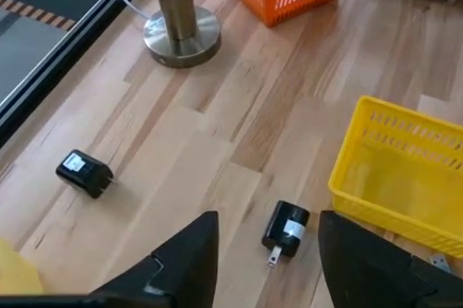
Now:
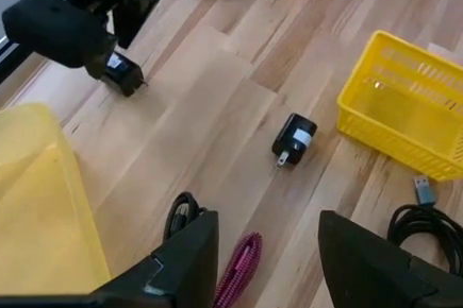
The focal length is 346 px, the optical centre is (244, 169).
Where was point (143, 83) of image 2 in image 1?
[110, 182]
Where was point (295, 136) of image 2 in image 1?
[286, 229]
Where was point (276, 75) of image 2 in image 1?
[259, 153]
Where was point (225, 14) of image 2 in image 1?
[197, 90]
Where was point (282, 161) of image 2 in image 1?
[274, 259]
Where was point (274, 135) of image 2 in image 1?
[263, 225]
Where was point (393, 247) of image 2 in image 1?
on the gripper
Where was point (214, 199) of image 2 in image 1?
out of view
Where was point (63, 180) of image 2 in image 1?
hidden
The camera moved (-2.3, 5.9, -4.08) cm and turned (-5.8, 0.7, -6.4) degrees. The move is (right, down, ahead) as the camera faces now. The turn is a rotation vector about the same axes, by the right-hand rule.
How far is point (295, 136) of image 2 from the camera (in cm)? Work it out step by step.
Match in image 1: (286, 229)
Lens distortion: small
With the camera's turn undone = (286, 229) rotated by (5.8, -0.7, 6.4) degrees = (276, 197)
Disparity in y = 197 − 136 = 61 px
Pixels from centre = 197 − 169 = 28 px
Depth = (focal length × move down − pixels from centre × move ahead) / disparity = (346 × 5.9 − 28 × (-4.08)) / 61 = (2041.4 − (-114.24)) / 61 = 2155.64 / 61 = 35.3 cm
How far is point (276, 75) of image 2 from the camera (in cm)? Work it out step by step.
Match in image 1: (259, 153)
Lens distortion: small
With the camera's turn undone = (259, 153) rotated by (5.8, -0.7, 6.4) degrees = (259, 119)
Disparity in y = 119 − 75 = 44 px
Pixels from centre = 119 − 169 = -50 px
Depth = (focal length × move down − pixels from centre × move ahead) / disparity = (346 × 5.9 − (-50) × (-4.08)) / 44 = (2041.4 − 204) / 44 = 1837.4 / 44 = 41.8 cm
